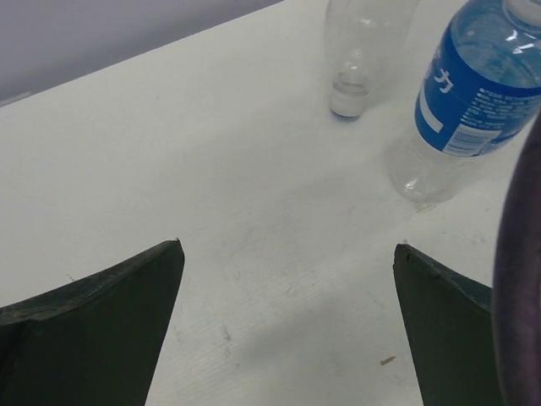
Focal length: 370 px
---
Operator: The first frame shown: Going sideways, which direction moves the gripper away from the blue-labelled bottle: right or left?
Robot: left
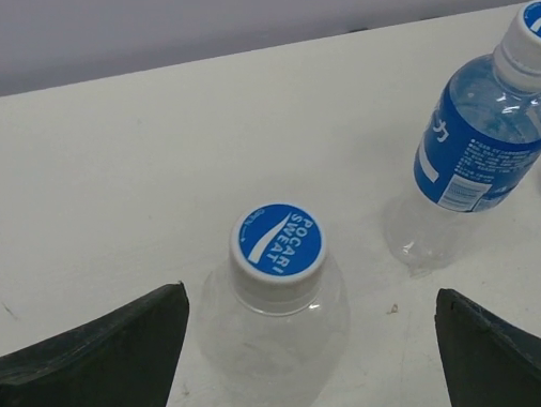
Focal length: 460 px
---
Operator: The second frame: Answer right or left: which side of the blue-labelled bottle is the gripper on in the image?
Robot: left
